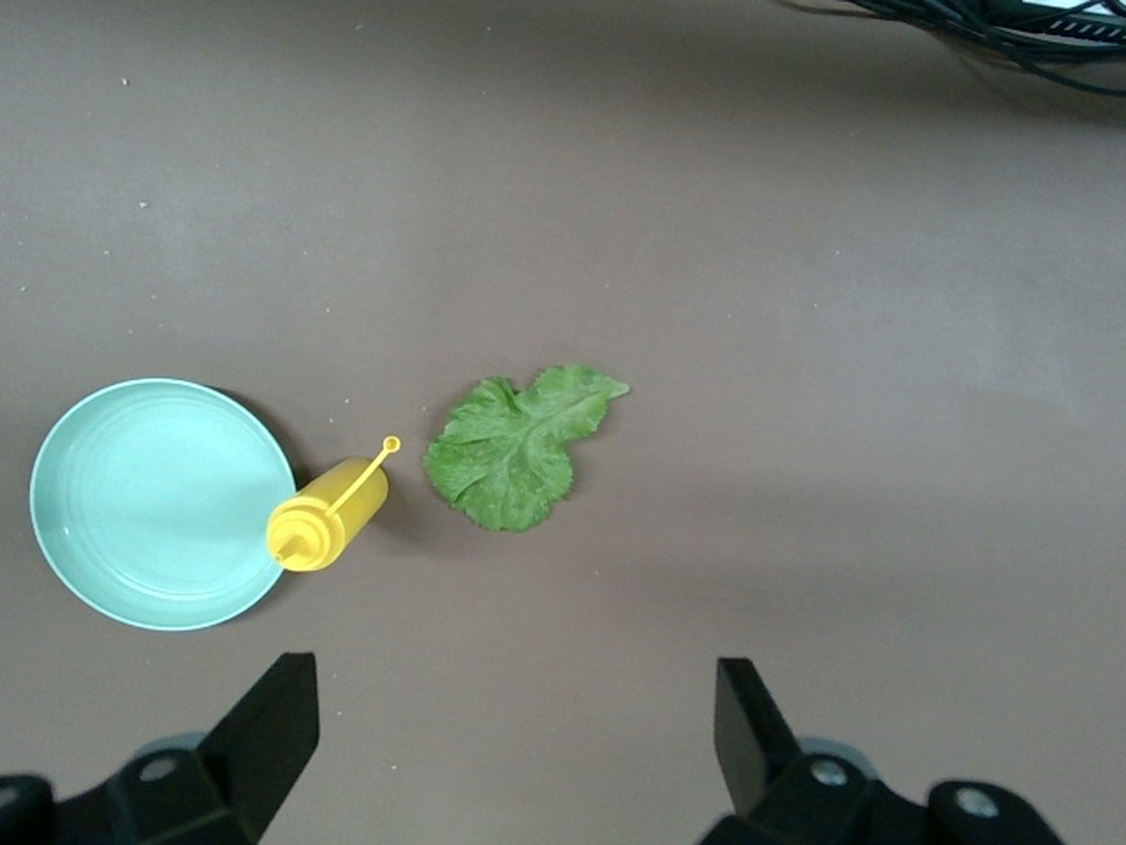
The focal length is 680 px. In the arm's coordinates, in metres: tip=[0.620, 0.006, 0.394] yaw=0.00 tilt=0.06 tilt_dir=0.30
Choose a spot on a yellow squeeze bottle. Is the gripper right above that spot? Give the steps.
Yellow squeeze bottle: at (314, 523)
Going straight down, the gripper lands at: (520, 453)
Offset right in the image ≈ -0.122 m
Offset up in the image ≈ -0.020 m
Image right, in the arm's axes = (cos(yaw), sin(yaw)) = (cos(0.00), sin(0.00)) = (1.000, 0.000)
Image up, in the arm's axes = (-sin(yaw), cos(yaw)) = (0.000, 1.000)
Move = offset right × image right + offset up × image up = -0.122 × (1.000, 0.000) + (-0.020) × (0.000, 1.000) = (-0.122, -0.020) m
Goal = tip + move = (0.620, 0.006) + (-0.122, -0.020) = (0.498, -0.014) m
Distance to move = √((-0.122)² + (-0.020)²) = 0.124 m
Lined up (within 0.02 m)? 0.124 ≥ 0.02, so no
